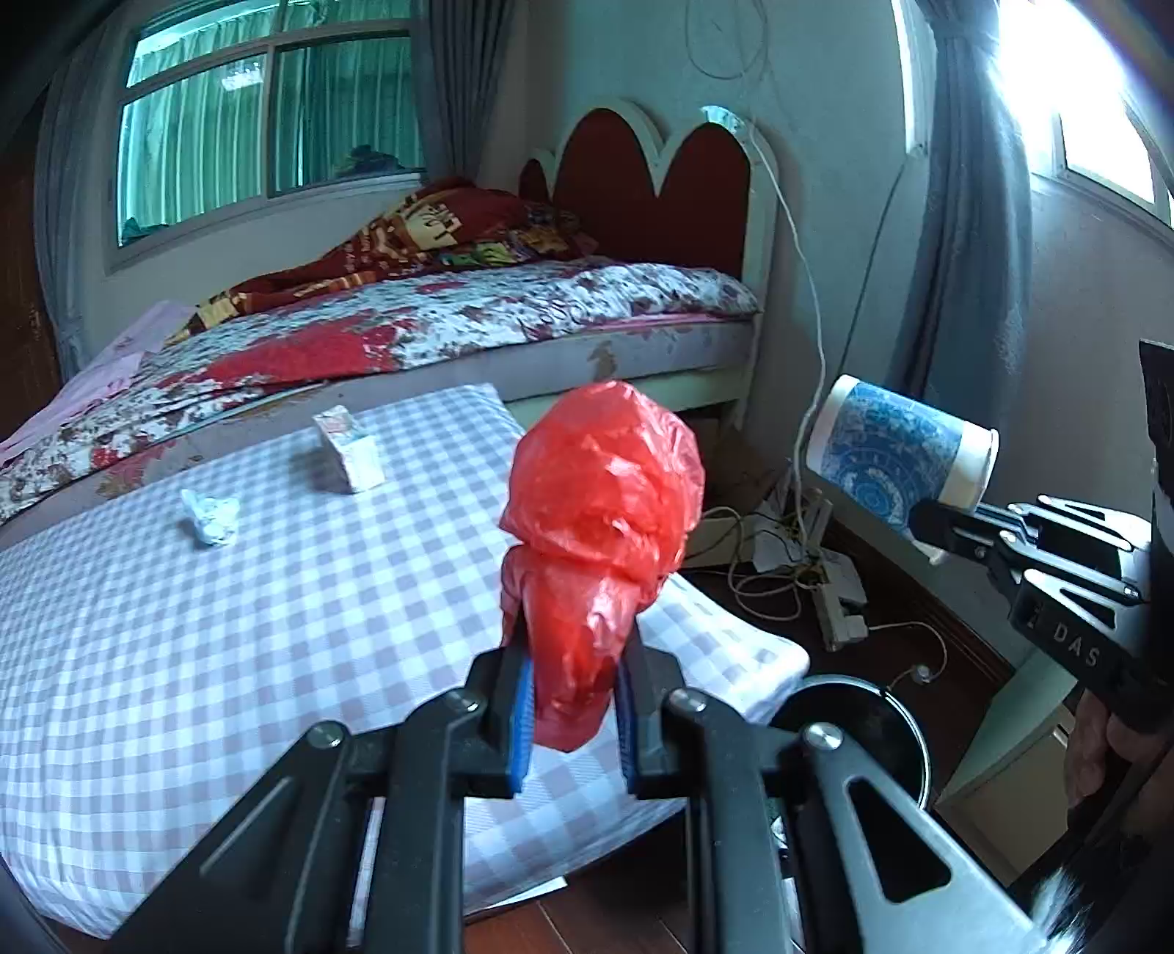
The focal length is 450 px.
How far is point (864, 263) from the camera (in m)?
0.677
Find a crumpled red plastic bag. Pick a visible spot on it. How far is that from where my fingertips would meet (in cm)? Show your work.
Where the fingertips would meet: at (572, 618), depth ≈ 13.1 cm
Crumpled red plastic bag: at (602, 536), depth ≈ 10.0 cm
Forward = object depth − fingertip depth = 10.0 − 13.1 = -3.1 cm
Right of the fingertips ≈ 0.7 cm
Down from the fingertips ≈ -2.7 cm
Straight-line distance = √(forward² + right² + down²) = √((-3.1)² + 0.7² + (-2.7)²) = 4.2 cm
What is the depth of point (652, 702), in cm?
7.9
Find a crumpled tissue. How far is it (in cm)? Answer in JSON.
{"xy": [210, 516], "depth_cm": 31.8}
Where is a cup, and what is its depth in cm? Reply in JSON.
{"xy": [899, 459], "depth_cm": 15.4}
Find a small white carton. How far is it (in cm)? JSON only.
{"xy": [350, 457], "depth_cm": 36.8}
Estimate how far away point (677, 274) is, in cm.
83.3
